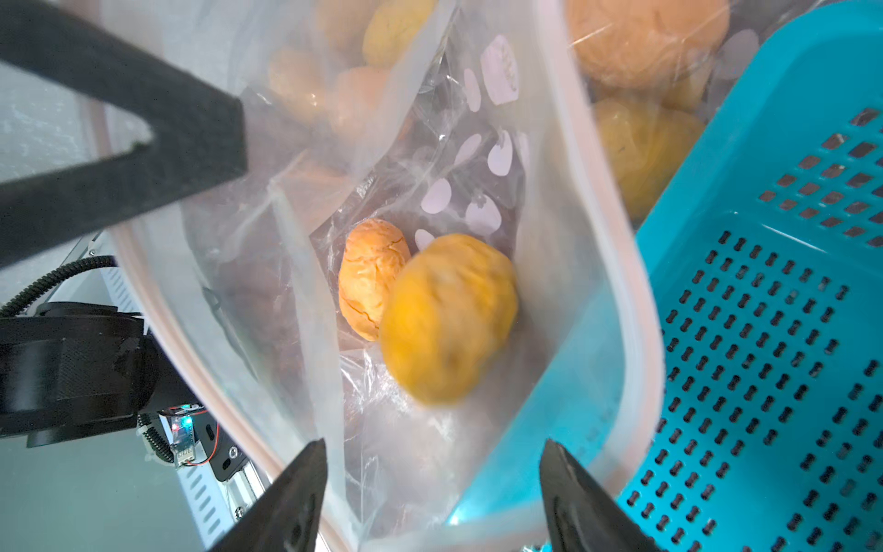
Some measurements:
Does reaching the potatoes mean moving the hand left or right? Reply in plain English.

Should be left.

What distance along the pointing axis separates the jaws from the potatoes? Give it in cm. Reply in plain English.

13.1 cm.

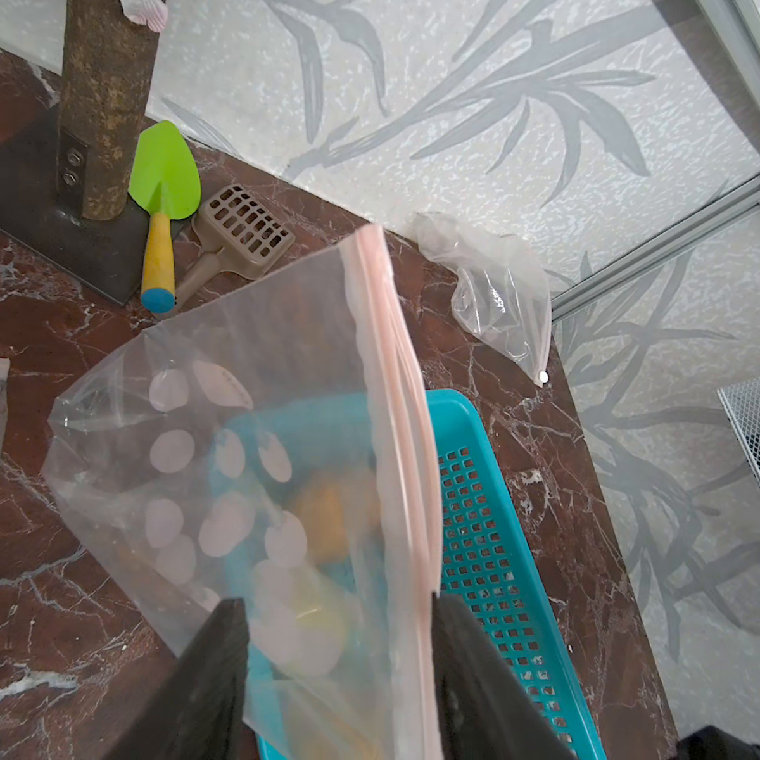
Does reaching the brown scoop at (242, 229) mean moving the hand left or right? Reply in plain English.

Should be left.

What distance along the pointing axis separates the jaws from the pink blossom tree trunk at (103, 106)? Give it in cm. Reply in plain English.

26.5 cm.

